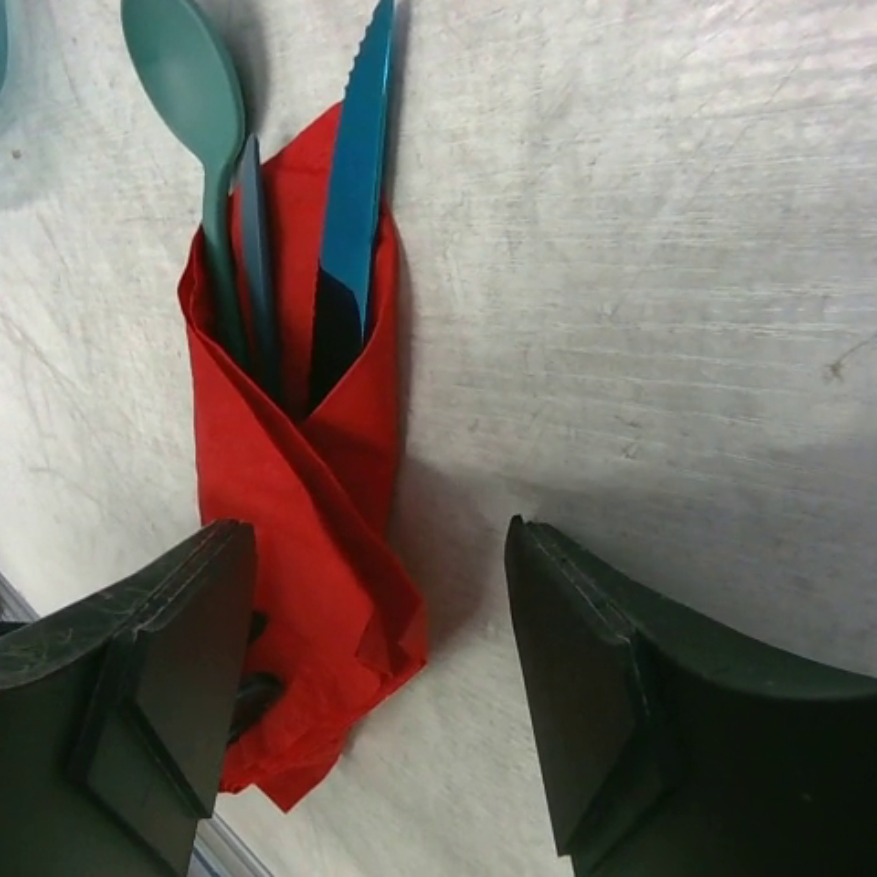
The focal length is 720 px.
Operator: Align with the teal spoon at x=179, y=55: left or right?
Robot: Left.
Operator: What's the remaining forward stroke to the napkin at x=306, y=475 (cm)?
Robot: 1.8 centimeters.
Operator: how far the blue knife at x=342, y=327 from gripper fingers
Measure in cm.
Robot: 4.8 centimeters.
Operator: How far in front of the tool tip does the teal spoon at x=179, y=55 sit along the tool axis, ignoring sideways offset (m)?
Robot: 0.097 meters.
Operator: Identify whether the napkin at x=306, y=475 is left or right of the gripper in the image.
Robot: Left.
